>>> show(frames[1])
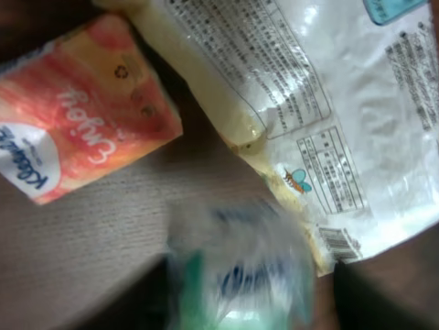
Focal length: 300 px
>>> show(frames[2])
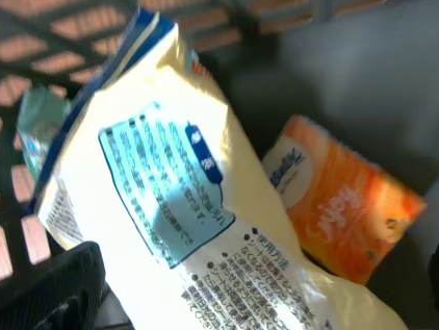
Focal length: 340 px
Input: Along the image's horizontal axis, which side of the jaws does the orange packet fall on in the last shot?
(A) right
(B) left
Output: A
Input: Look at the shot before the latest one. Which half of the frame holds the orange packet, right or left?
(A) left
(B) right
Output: A
